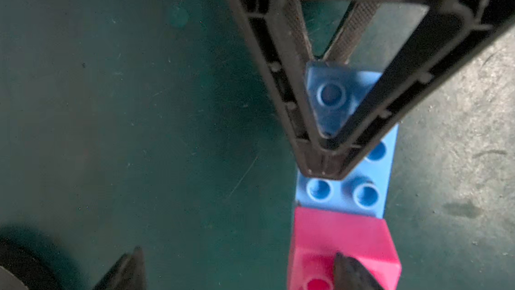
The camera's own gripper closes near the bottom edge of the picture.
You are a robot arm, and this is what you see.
The pink brick — how much sideways and how much up or down to line up? No need to be exact. Answer in a sentence.
3 cm to the right and 1 cm up should do it.
What depth would a depth sensor at the camera report for the pink brick? No need to be exact. Answer in a sentence.
It's 10 cm away.
